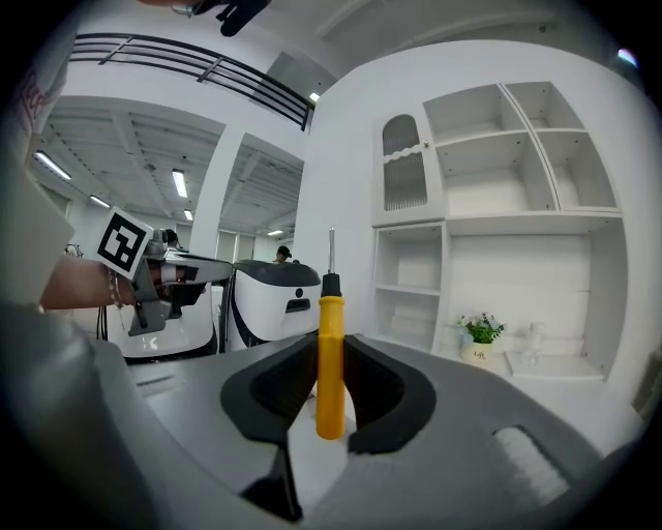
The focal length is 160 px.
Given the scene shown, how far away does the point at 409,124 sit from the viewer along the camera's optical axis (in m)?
0.53

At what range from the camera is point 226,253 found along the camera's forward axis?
450.1 cm

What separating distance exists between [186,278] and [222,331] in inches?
36.53

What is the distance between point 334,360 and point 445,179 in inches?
34.57

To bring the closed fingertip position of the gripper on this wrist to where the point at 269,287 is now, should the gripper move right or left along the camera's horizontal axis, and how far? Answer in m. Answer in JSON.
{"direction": "left", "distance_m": 0.292}

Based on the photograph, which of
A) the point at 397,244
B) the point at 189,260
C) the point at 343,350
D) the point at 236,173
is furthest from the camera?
the point at 236,173

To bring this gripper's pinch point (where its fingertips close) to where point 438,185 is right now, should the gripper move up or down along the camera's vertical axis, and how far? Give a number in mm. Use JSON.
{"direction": "up", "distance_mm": 320}

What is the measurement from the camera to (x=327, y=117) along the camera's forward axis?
1429 mm

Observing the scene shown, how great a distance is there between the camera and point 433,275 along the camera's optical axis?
2.170 feet

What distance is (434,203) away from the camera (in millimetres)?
464

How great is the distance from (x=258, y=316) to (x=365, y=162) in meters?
1.19

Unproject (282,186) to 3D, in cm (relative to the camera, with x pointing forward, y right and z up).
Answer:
(259.6, -87.1, 135.1)

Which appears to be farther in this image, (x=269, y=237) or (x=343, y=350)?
(x=269, y=237)

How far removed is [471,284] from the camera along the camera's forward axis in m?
0.53

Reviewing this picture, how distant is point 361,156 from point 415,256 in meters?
0.84

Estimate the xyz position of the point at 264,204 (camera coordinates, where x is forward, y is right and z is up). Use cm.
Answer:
(336.7, -156.0, 133.9)

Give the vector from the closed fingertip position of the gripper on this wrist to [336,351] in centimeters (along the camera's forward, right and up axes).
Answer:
(-0.5, 1.1, -1.0)

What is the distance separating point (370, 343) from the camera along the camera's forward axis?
0.09m

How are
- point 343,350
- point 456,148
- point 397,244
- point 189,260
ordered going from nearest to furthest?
point 343,350
point 189,260
point 456,148
point 397,244

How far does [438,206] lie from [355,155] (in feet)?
2.99

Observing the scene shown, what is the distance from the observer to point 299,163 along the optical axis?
1659mm

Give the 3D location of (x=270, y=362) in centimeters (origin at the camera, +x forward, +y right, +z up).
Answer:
(6.5, -2.9, -4.9)

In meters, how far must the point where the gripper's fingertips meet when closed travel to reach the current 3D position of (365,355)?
0.04

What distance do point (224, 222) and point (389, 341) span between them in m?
5.32

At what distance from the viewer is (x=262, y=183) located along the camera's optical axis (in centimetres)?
248.6

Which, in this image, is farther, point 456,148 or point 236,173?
point 236,173

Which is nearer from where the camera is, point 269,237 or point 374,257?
point 374,257
